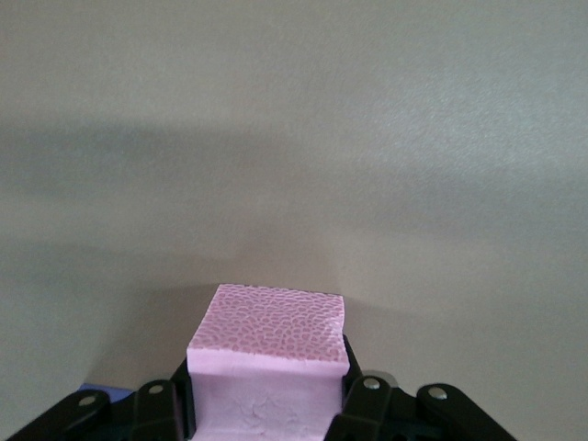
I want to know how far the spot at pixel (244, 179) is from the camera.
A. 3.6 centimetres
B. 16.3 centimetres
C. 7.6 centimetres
B.
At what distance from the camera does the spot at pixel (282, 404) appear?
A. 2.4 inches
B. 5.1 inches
B.
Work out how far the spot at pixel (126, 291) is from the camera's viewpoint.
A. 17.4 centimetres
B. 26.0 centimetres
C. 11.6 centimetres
A.
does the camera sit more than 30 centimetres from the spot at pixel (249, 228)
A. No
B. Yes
A.
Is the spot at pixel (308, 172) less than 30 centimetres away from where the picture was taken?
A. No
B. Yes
B.
